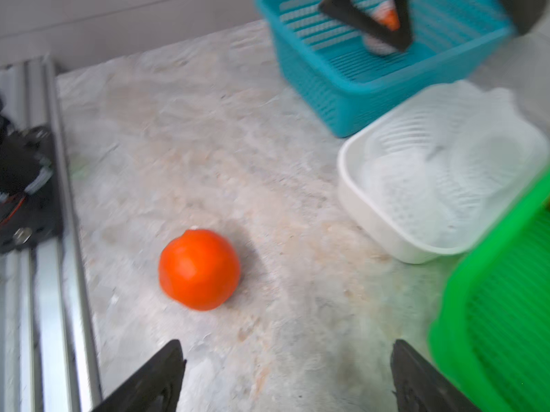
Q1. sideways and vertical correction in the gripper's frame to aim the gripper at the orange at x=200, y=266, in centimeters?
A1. left 7.8; down 4.5

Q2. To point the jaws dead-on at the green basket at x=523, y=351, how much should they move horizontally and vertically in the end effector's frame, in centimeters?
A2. right 24.6; down 13.1

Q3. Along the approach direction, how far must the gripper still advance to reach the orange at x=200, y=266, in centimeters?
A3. 11.0

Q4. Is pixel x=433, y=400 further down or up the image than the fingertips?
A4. down

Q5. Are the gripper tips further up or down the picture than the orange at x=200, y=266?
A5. down

